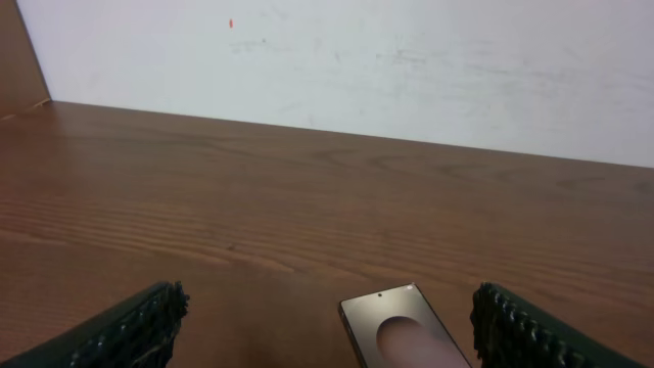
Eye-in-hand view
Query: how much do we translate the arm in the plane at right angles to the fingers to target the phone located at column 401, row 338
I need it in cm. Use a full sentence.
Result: In the plane normal to the approach direction, the tool must move to align with the phone located at column 401, row 338 by 5.6 cm to the right and 14.8 cm down.
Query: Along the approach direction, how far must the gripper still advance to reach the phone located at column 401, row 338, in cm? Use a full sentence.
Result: The approach-axis offset between the TCP and the phone located at column 401, row 338 is 10.7 cm.
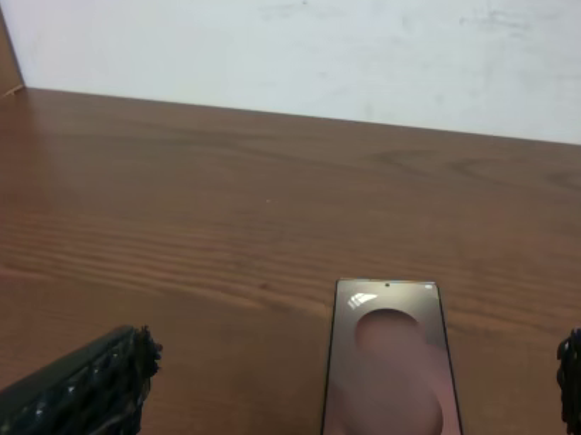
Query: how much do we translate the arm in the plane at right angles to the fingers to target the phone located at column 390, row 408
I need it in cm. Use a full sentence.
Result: In the plane normal to the approach direction, the tool must move to align with the phone located at column 390, row 408 by 1.7 cm to the right and 15.4 cm down.
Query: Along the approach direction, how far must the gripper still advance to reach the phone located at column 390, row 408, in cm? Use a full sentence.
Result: The approach-axis offset between the TCP and the phone located at column 390, row 408 is 11.0 cm.
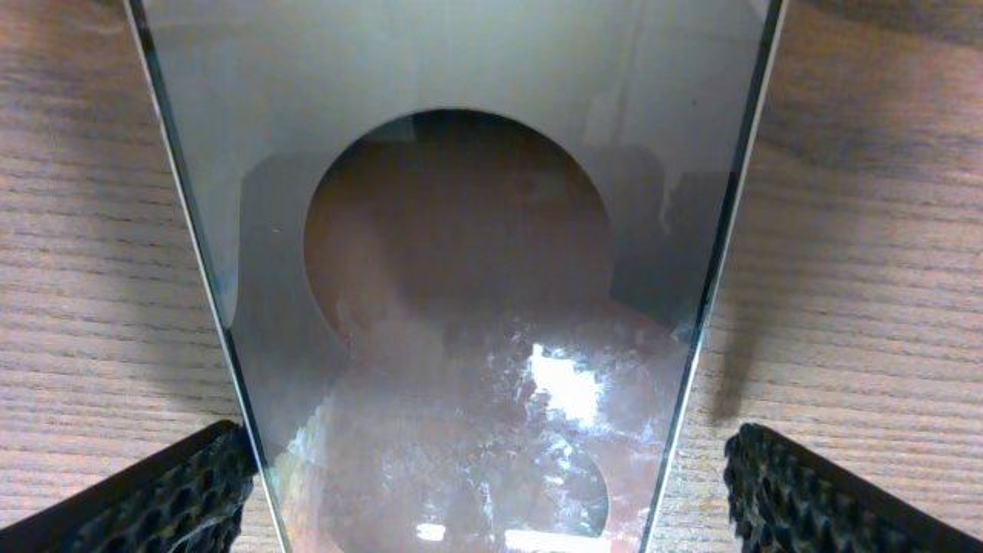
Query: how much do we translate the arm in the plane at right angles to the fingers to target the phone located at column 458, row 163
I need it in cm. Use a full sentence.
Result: In the plane normal to the approach direction, the tool must move to align with the phone located at column 458, row 163 by 0.4 cm to the left and 5.5 cm up.
